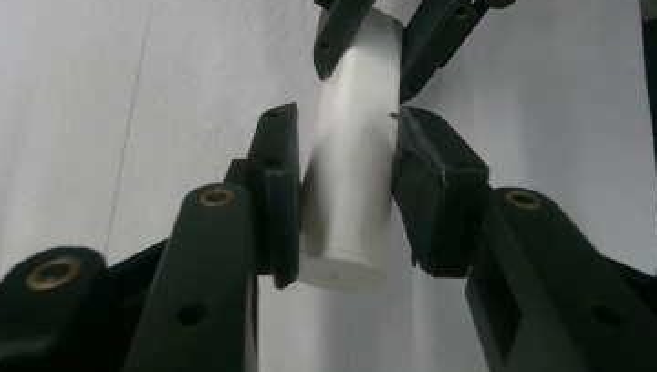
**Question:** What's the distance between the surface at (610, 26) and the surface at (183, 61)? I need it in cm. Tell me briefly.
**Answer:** Roughly 17.4cm.

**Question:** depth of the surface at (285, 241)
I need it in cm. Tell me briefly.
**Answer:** Looks like 8.3cm.

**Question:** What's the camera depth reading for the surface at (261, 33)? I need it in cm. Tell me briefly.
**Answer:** That's 16.2cm.

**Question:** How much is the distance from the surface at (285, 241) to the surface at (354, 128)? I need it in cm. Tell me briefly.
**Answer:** Approximately 3.3cm.

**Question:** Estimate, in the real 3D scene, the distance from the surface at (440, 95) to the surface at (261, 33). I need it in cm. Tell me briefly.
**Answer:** About 7.7cm apart.

